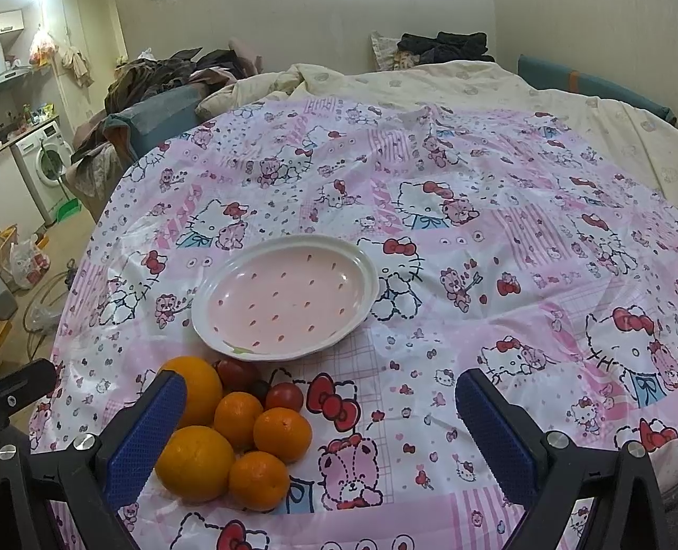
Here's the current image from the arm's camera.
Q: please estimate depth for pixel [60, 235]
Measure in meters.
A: roughly 1.706 m
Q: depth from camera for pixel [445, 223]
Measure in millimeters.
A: roughly 422 mm
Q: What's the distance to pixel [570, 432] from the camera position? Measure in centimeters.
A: roughly 18.5 cm
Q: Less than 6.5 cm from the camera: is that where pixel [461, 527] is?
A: no
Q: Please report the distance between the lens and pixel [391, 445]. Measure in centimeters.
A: roughly 20.7 cm
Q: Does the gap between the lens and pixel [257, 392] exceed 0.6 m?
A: no
